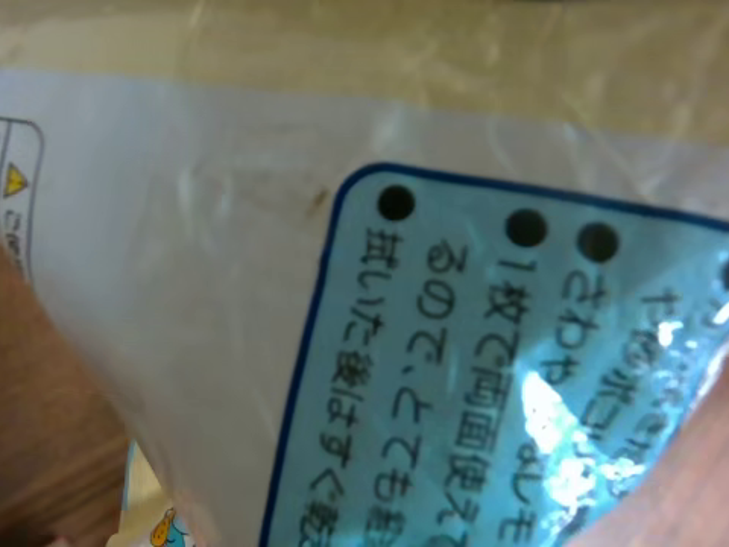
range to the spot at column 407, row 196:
6.1 cm
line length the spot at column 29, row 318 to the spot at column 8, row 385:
2.6 cm
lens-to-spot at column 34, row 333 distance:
18.3 cm
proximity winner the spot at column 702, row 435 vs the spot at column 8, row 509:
the spot at column 8, row 509
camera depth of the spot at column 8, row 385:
17.7 cm
